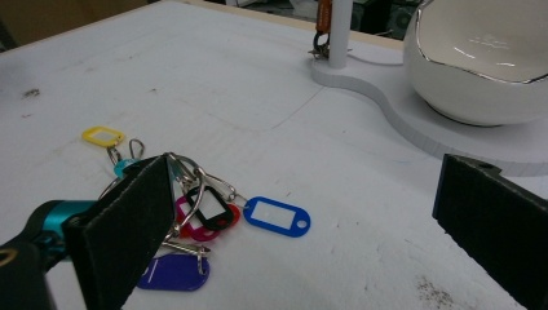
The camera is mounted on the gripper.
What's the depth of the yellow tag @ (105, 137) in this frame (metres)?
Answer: Approx. 0.268m.
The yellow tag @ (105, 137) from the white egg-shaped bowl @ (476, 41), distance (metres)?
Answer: Approx. 0.358m.
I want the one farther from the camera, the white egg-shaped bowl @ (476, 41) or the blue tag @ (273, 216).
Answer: The white egg-shaped bowl.
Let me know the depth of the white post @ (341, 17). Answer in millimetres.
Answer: Approx. 283mm.
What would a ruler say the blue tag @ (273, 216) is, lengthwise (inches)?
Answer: Approx. 1.9in.
